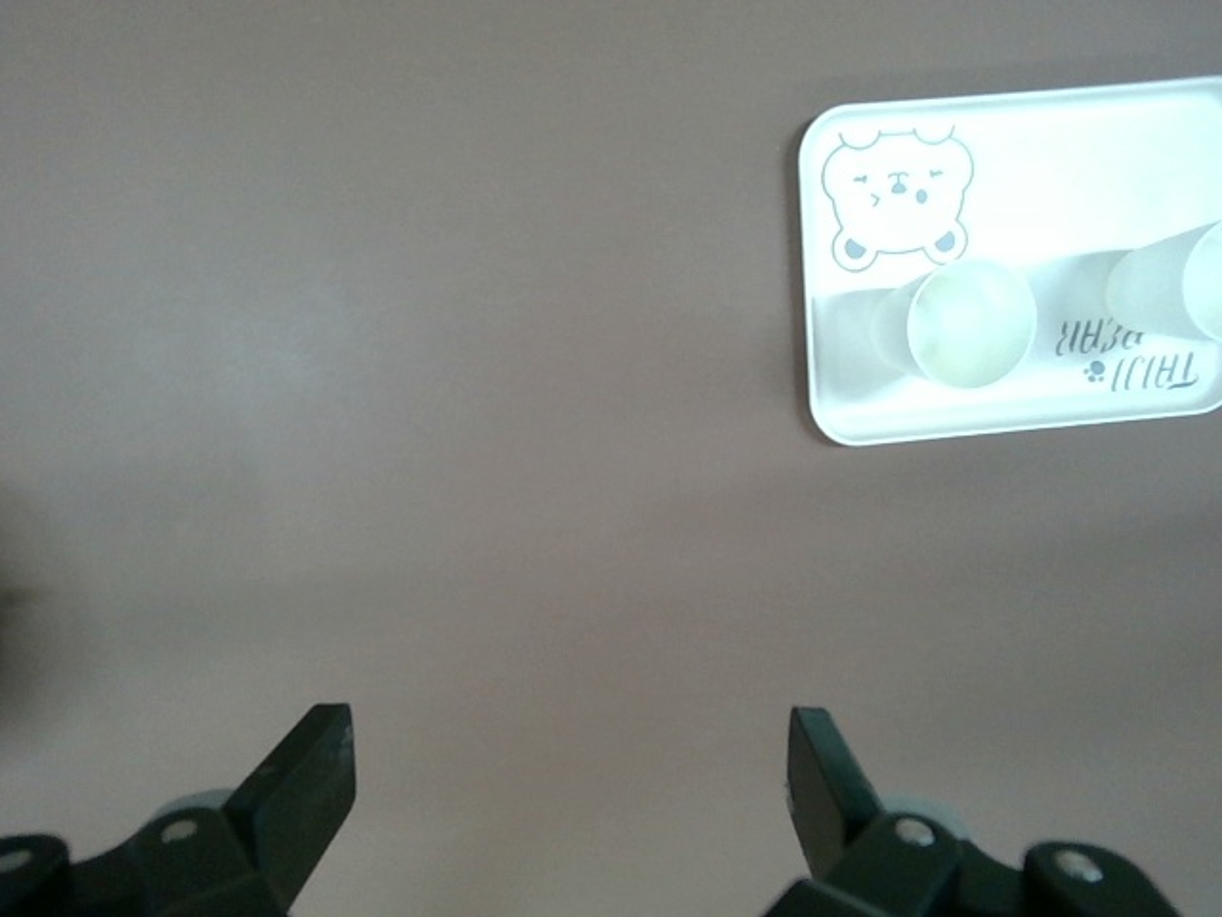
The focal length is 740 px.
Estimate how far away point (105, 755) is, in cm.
52.7
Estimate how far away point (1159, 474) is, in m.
0.53
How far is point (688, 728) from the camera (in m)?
0.54
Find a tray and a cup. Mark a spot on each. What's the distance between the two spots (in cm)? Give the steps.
Tray: pixel (1045, 182), depth ≈ 49.3 cm
Cup: pixel (957, 325), depth ≈ 49.6 cm
Offset in the image plane ≈ 11.3 cm
Depth offset = 49.6 − 49.3 = 0.3 cm
Total distance = √(offset in the image plane² + depth offset²) = √(11.3² + 0.3²) = 11.3 cm
